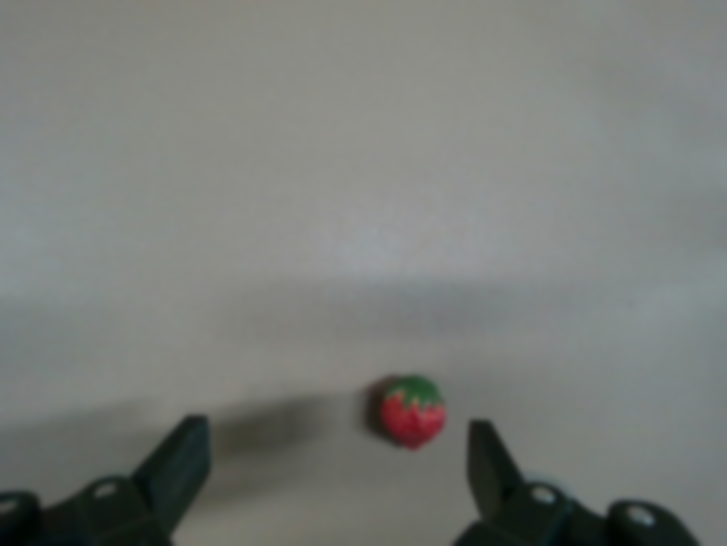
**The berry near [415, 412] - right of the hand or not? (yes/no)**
Yes.

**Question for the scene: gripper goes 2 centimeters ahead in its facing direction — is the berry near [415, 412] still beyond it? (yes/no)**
Yes.

